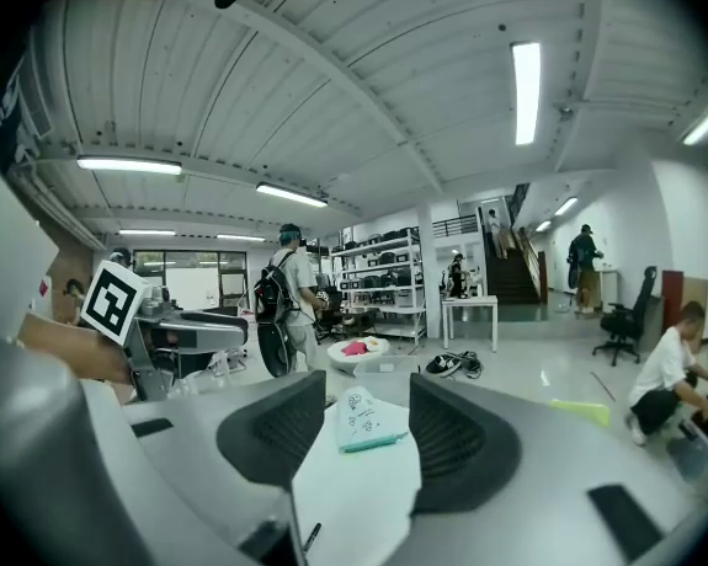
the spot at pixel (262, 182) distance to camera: 2.21m
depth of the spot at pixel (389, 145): 2.08m
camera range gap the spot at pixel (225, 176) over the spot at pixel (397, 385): 0.45m
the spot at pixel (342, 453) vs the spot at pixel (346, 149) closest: the spot at pixel (342, 453)
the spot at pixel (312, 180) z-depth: 2.84m
